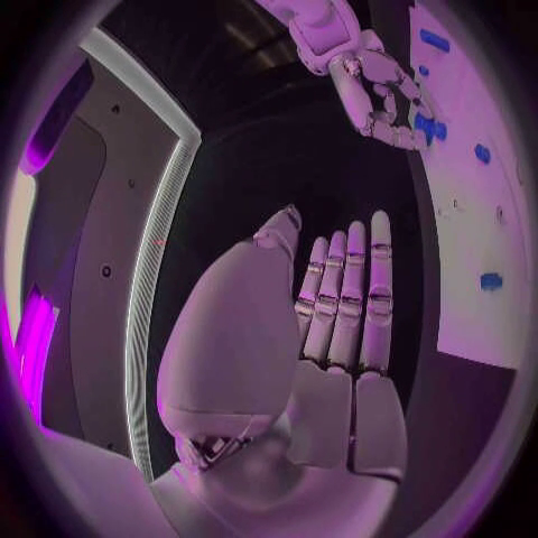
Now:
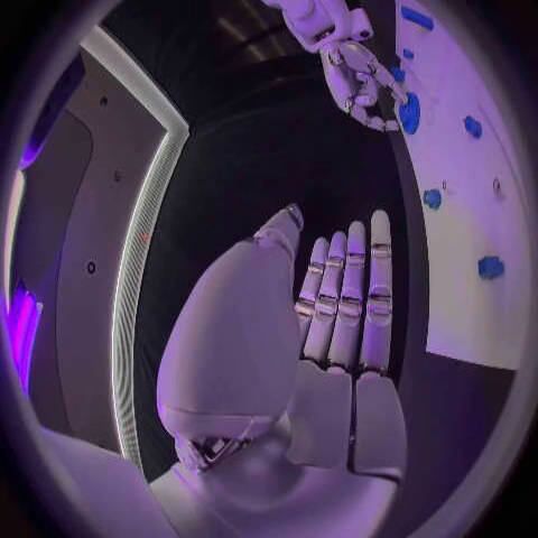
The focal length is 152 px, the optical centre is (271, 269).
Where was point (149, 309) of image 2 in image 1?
[164, 312]
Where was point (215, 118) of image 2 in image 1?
[227, 124]
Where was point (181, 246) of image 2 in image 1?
[196, 251]
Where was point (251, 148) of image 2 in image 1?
[265, 155]
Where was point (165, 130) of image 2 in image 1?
[177, 137]
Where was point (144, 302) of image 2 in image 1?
[158, 305]
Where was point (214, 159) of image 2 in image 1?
[228, 166]
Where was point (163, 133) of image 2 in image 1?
[175, 140]
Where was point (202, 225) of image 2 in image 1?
[217, 231]
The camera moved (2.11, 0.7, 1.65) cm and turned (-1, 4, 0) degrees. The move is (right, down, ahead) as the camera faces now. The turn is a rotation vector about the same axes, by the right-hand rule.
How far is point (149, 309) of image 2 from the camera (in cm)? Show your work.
In image 1: (164, 312)
Lens distortion: too large to triangulate
Estimated depth ≈ 92.3 cm
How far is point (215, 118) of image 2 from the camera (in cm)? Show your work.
In image 1: (227, 124)
Lens distortion: too large to triangulate
Estimated depth ≈ 105.3 cm
